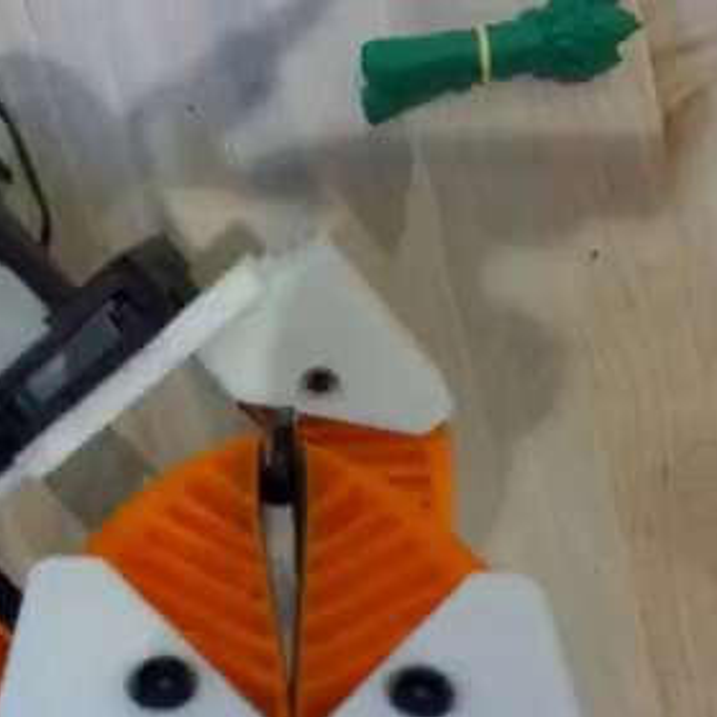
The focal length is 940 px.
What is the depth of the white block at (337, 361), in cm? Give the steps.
Real size ≈ 3.5 cm
Edge pixels: (281, 408), (393, 315)
Size in pixels = √((393 − 281)² + (408 − 315)²) = 146 px
Distance = focal length × real size ÷ size in pixels = 940 × 3.5 ÷ 146 = 22.5 cm
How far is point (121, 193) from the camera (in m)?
0.391
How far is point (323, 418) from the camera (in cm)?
23.2
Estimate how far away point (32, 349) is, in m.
0.206
